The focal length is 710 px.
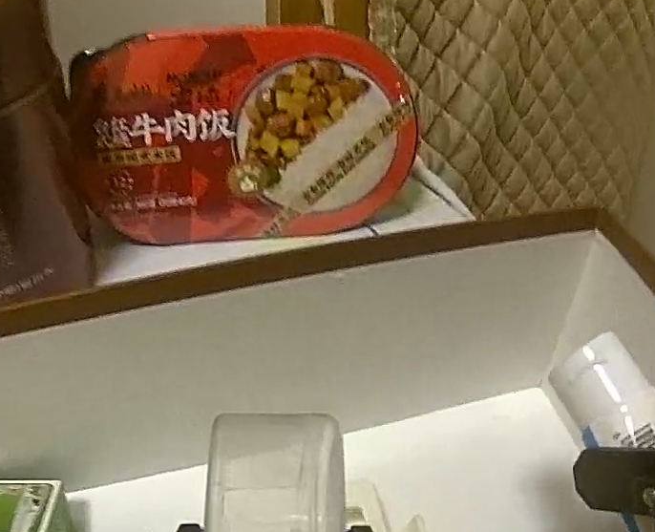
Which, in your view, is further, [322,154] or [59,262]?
[322,154]

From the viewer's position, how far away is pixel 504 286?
0.297 metres

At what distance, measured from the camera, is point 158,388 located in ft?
0.891

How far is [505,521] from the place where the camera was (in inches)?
11.86

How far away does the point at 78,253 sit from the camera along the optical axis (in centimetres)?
38.4

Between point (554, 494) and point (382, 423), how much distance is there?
0.091 metres

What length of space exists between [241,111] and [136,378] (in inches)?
7.77

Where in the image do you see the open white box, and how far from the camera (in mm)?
(146, 374), 265 mm

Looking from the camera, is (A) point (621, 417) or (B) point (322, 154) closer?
(A) point (621, 417)

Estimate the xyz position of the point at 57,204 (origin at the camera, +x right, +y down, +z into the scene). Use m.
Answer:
(-0.142, -0.035, 0.360)

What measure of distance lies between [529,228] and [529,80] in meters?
0.383

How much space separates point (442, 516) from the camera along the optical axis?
303mm

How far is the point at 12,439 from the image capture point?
0.868 ft

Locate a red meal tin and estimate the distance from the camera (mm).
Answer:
[242,136], 414 mm

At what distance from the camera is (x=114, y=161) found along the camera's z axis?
40.8 centimetres

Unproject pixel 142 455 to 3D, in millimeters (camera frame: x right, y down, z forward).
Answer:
(-81, 82, 296)

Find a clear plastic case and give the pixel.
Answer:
(275,527)

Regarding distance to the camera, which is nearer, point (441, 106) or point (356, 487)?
point (356, 487)

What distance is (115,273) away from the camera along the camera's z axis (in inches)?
16.42

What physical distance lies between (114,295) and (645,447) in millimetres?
177
